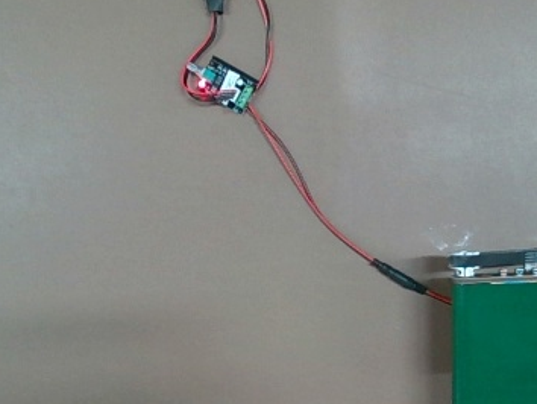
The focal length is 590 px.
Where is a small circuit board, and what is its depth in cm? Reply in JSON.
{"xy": [228, 82], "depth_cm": 54.3}
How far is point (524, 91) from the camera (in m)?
0.547
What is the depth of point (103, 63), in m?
0.554
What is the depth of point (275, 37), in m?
0.547
